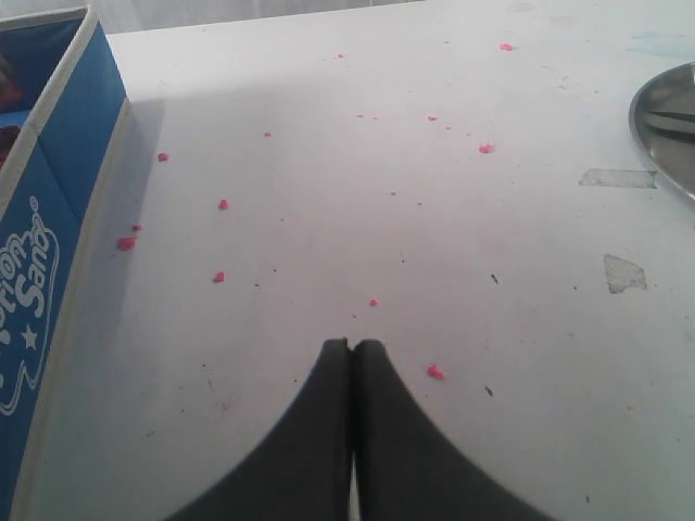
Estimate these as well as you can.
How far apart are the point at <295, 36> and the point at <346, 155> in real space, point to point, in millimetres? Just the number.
261
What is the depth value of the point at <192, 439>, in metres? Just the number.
0.250
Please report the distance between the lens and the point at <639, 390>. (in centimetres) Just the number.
25.4
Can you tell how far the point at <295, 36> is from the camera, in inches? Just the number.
24.0
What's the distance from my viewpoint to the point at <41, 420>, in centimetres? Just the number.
25.8
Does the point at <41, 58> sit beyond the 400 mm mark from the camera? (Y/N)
Y
